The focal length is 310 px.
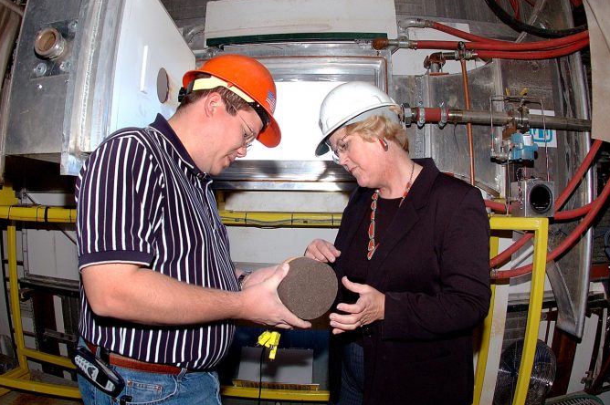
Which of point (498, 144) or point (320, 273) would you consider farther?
point (498, 144)

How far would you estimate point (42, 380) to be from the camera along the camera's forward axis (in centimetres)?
337

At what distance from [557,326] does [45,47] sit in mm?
4740

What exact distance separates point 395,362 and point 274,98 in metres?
1.32

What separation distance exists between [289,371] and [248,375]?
42cm

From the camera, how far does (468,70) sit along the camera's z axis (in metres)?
3.03

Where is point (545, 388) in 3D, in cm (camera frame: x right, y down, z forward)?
(212, 163, 287)

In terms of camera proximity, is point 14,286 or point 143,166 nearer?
point 143,166

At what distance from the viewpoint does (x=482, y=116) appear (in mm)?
2683

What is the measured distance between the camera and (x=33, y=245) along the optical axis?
355 centimetres

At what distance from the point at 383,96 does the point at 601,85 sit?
7.05 ft

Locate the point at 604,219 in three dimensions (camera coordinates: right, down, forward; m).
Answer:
(3.19, 0.16, 3.41)

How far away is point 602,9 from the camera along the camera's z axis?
2.38 m

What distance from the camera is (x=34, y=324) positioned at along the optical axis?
3.67 metres

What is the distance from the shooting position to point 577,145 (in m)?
3.07

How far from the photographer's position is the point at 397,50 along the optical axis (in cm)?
306

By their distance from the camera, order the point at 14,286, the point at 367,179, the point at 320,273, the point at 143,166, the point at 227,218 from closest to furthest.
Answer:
the point at 143,166 < the point at 320,273 < the point at 367,179 < the point at 227,218 < the point at 14,286

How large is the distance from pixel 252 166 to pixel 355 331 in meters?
1.76

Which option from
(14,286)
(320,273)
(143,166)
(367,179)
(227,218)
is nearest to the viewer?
(143,166)

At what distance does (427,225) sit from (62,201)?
12.8 feet

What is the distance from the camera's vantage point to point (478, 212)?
131 cm

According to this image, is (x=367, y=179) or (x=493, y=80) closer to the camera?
(x=367, y=179)

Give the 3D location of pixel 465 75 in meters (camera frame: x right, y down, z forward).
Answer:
(1.50, -1.21, 2.90)
